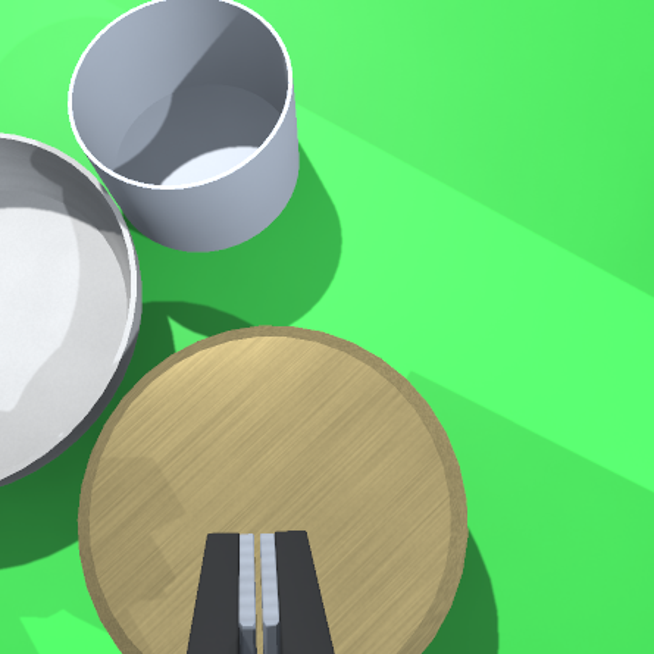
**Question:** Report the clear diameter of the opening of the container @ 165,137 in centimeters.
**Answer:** 5.6 cm

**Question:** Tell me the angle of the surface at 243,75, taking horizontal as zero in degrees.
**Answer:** 88°

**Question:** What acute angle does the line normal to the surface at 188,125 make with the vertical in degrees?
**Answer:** 0°

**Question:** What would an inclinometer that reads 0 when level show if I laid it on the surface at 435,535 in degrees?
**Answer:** 0°

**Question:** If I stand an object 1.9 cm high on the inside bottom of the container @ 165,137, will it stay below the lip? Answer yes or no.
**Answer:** Yes

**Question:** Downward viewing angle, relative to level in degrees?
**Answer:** 71°

